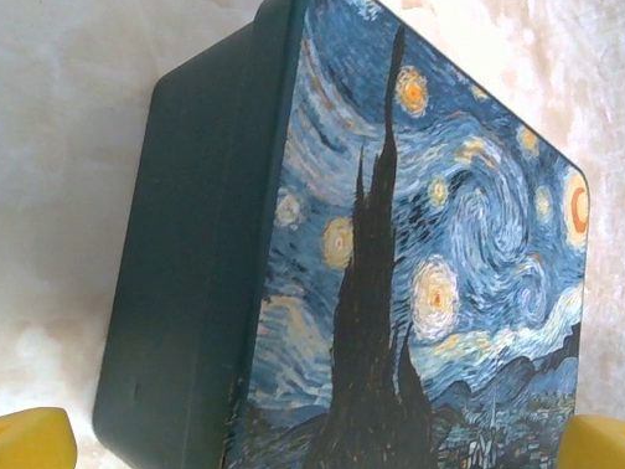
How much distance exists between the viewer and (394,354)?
12.2cm

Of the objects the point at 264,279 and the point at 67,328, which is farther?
the point at 67,328

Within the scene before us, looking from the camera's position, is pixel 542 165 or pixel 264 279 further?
pixel 542 165

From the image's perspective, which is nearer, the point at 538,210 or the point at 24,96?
the point at 24,96

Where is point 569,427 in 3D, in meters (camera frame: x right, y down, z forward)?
(0.049, 0.037, 0.091)

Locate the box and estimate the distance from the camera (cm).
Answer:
(421,267), 13.0 cm

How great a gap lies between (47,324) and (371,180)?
0.324 feet

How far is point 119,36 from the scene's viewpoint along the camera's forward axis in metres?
0.154

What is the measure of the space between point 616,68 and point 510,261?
438mm

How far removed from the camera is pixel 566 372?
19.7cm

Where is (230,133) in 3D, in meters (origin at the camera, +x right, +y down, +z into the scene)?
(-0.020, -0.024, 0.118)

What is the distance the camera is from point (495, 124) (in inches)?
6.24

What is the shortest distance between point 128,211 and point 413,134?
90 millimetres

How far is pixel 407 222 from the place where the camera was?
0.127 metres

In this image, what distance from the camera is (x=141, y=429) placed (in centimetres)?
11.8

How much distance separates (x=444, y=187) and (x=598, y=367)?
0.402 m

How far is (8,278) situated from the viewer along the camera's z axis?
5.13 inches

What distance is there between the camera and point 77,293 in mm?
142
